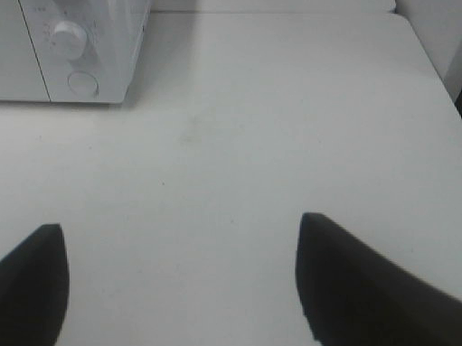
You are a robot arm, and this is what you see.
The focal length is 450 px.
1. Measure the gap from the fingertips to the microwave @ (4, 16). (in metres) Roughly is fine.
Distance is 0.43 m.
